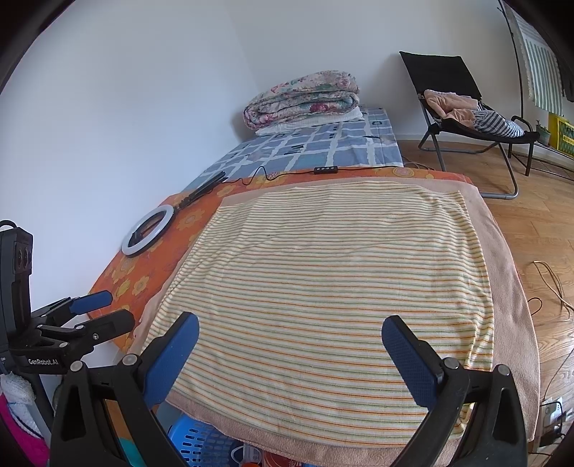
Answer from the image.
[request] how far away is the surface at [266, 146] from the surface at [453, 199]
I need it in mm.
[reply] 981 mm
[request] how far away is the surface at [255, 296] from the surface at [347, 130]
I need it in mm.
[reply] 964 mm
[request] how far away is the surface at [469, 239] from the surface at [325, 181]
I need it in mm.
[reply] 351 mm
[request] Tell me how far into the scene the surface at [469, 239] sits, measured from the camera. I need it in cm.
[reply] 28.4 cm
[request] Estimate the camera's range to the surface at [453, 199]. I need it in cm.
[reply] 36.1 cm
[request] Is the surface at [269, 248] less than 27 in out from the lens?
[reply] Yes
